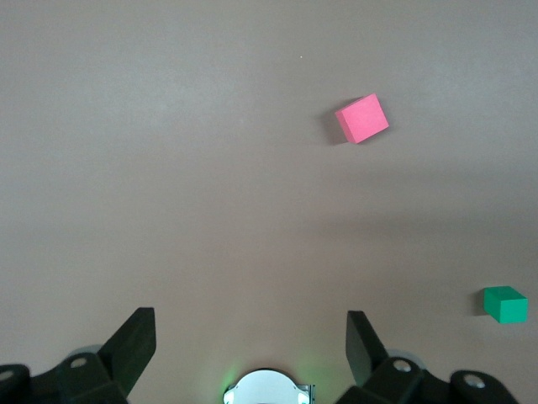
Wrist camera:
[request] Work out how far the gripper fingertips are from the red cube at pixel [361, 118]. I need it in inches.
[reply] 17.5 in
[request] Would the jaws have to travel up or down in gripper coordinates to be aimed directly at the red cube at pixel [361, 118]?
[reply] up
